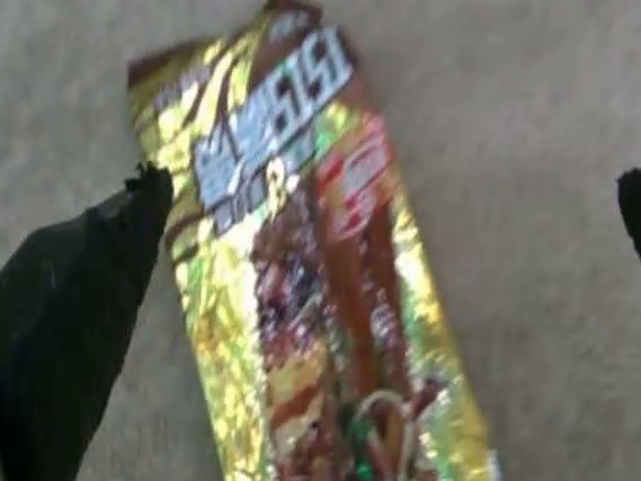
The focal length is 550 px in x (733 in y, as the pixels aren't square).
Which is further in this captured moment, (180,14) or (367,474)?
(180,14)

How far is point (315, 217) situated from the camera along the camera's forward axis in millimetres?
159

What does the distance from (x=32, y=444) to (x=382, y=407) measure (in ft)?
0.300

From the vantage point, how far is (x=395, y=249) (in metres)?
0.152

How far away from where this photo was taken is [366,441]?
14.8 centimetres

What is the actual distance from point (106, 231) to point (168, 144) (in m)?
0.077

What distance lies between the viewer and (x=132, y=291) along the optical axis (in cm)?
10.7

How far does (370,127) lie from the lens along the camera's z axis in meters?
0.157

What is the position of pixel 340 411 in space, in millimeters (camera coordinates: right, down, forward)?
(6, 35, 151)

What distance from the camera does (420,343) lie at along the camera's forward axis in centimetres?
14.8

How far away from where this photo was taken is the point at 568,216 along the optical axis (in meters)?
0.166

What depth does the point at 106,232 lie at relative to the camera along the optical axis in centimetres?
9.8

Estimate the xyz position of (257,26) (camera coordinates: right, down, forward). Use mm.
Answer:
(-19, -50, 169)

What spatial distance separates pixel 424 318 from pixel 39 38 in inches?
5.65

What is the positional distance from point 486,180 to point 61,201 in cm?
13.4

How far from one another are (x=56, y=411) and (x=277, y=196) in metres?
0.088

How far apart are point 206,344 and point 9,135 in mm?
86

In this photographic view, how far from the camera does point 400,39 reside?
0.581 ft

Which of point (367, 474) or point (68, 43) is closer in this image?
point (367, 474)

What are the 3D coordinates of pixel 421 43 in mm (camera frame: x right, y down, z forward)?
(34, -49, 177)
